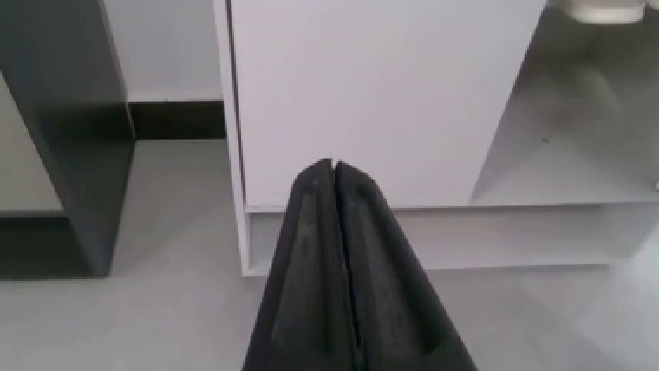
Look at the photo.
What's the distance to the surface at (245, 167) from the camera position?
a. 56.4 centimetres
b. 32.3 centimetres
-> a
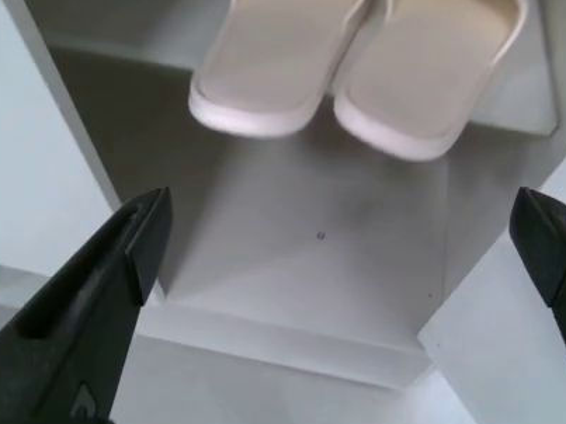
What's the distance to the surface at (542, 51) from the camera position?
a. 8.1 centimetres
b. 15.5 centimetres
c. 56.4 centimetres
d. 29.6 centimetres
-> d
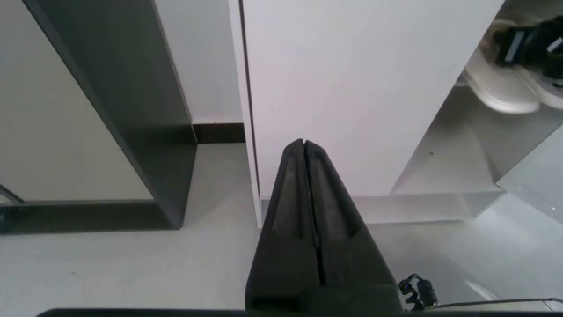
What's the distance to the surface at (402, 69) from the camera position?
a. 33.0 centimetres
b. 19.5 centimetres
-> a
